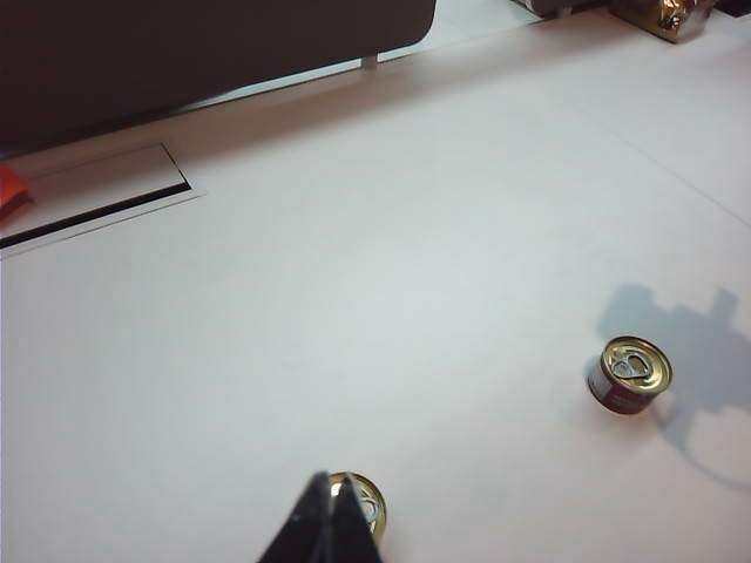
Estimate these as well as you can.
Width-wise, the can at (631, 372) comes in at 6.5cm.
